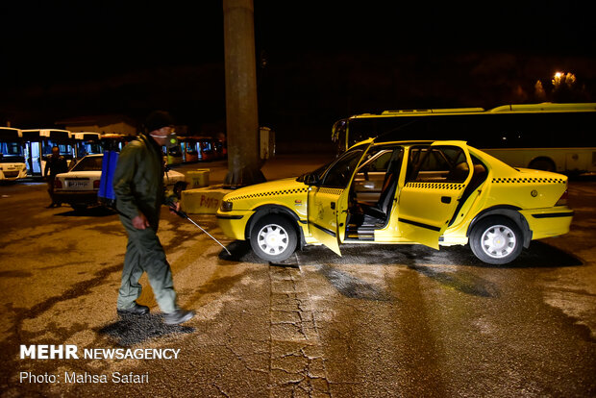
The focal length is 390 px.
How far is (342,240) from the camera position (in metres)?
4.98

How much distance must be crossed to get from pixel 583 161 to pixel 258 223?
16665 mm

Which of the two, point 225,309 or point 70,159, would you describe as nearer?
point 225,309

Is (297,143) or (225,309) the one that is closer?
(225,309)

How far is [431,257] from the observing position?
18.5ft

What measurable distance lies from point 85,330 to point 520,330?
381 centimetres

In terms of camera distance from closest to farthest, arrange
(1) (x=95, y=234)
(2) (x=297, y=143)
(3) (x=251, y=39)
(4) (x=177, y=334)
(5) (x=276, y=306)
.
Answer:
(4) (x=177, y=334)
(5) (x=276, y=306)
(1) (x=95, y=234)
(3) (x=251, y=39)
(2) (x=297, y=143)

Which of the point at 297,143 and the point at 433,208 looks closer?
the point at 433,208

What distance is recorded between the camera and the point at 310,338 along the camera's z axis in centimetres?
323

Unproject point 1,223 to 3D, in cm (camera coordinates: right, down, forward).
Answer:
(-667, 55, 866)

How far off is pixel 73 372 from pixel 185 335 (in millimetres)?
844

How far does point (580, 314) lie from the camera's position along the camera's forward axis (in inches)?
142

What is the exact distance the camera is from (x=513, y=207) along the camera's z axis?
498 cm

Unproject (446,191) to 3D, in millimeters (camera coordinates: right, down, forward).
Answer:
(1877, -91, 4867)

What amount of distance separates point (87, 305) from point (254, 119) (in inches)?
286

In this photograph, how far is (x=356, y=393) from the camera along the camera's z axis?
2.48 metres

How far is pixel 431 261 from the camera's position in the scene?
546cm

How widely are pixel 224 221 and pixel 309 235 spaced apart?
124 cm

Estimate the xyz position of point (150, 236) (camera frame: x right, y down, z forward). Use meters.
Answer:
(-1.27, 0.33, 3.31)

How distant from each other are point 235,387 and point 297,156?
1797 inches

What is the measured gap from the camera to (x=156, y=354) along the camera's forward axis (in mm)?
3014

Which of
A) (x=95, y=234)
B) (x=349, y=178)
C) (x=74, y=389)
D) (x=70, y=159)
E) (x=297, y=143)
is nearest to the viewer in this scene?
(x=74, y=389)

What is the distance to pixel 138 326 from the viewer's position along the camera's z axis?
3471mm
